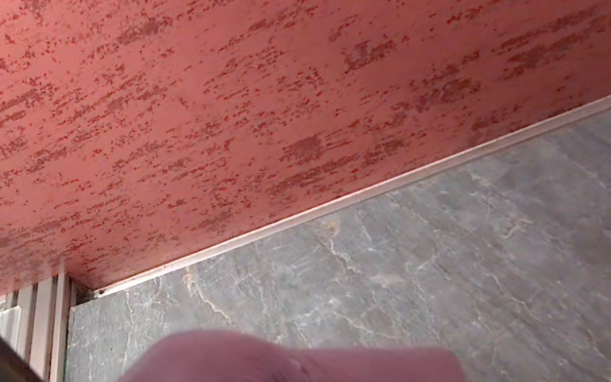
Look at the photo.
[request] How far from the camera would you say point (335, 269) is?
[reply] Around 526 mm
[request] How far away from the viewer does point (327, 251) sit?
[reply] Around 542 mm
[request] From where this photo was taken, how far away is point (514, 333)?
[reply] Around 459 mm
